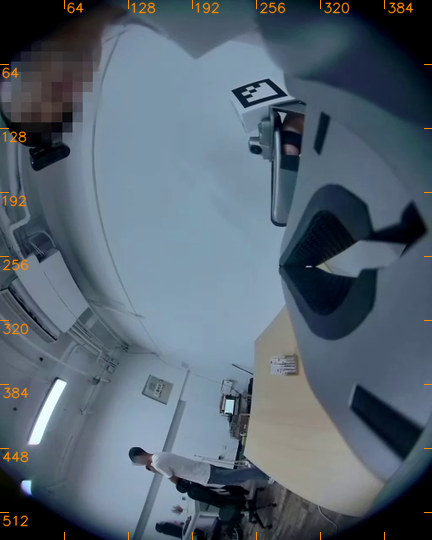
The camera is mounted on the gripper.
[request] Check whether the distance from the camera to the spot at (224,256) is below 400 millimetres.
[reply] no
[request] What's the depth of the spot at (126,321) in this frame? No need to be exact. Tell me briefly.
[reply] I'd say 1627 millimetres.
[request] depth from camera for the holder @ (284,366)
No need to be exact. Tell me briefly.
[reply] 480 millimetres from the camera.
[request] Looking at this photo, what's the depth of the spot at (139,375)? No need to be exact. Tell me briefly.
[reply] The camera is 1985 millimetres from the spot at (139,375).
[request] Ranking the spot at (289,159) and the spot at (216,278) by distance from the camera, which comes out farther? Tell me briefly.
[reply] The spot at (216,278) is farther.
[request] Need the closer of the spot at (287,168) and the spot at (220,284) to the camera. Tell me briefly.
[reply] It looks like the spot at (287,168) is nearer.
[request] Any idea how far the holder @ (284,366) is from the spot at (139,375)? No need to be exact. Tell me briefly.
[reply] Looks like 3057 millimetres.
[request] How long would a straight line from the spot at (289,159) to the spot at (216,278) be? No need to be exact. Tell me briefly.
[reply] Straight line: 718 millimetres.
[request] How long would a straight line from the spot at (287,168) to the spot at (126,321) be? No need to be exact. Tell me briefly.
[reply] About 2284 millimetres.
